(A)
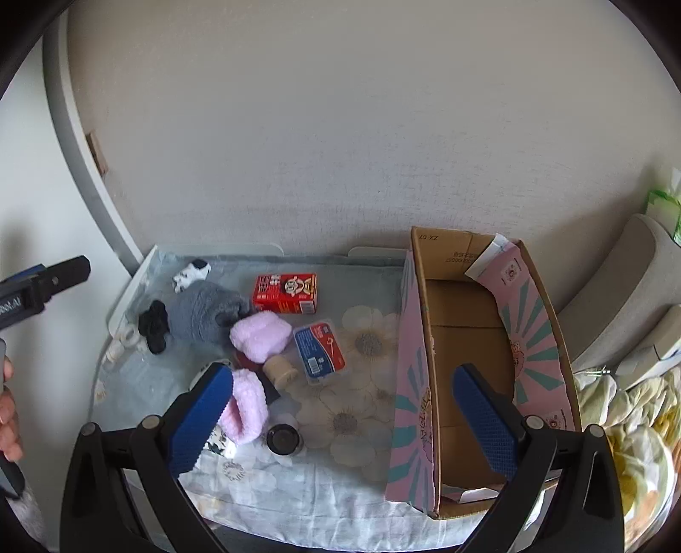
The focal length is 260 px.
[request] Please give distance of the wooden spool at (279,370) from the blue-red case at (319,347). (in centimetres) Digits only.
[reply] 5.5
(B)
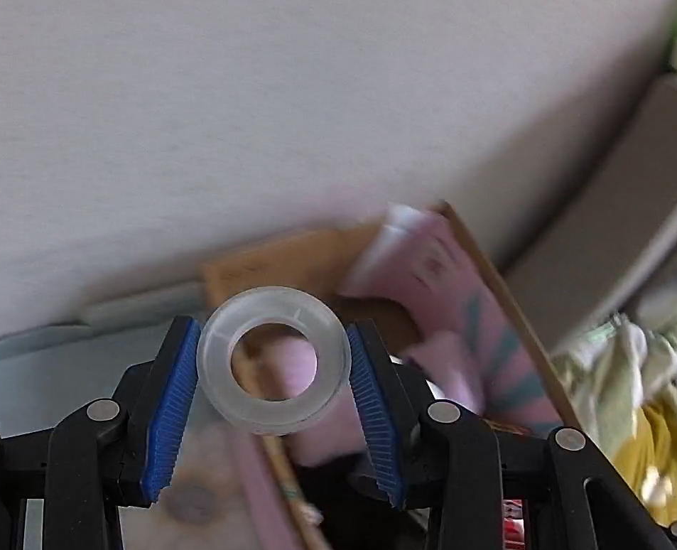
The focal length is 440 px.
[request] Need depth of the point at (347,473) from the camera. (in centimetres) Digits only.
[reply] 26.3
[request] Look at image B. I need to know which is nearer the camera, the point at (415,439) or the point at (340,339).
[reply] point at (415,439)
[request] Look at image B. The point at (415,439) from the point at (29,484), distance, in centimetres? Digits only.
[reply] 7.2
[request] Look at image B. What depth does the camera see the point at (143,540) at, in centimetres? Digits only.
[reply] 22.5
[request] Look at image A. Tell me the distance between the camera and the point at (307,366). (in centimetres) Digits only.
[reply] 29.1
